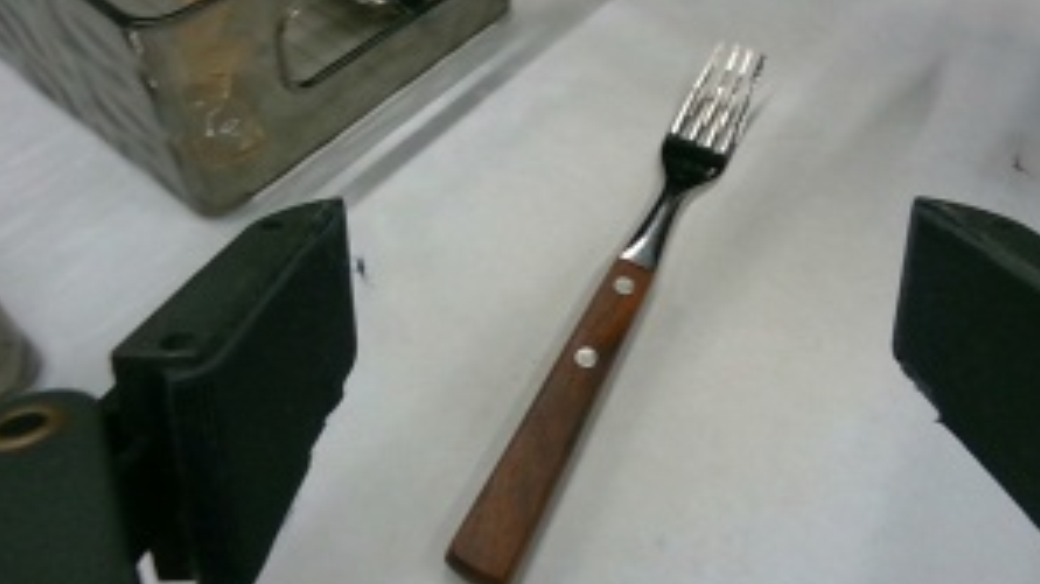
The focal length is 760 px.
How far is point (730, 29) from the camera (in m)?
0.326
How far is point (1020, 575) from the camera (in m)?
0.194
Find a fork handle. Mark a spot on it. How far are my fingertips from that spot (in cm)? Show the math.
Where the fingertips would meet: at (631, 240), depth ≈ 11.4 cm
Fork handle: at (498, 529), depth ≈ 17.6 cm
Forward = object depth - fingertip depth = 17.6 - 11.4 = 6.2 cm
Right of the fingertips ≈ -2.5 cm
Down from the fingertips ≈ 7.2 cm
Total distance = sqrt(forward^2 + right^2 + down^2) = sqrt(6.2^2 + (-2.5)^2 + 7.2^2) = 9.8 cm
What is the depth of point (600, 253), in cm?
24.2
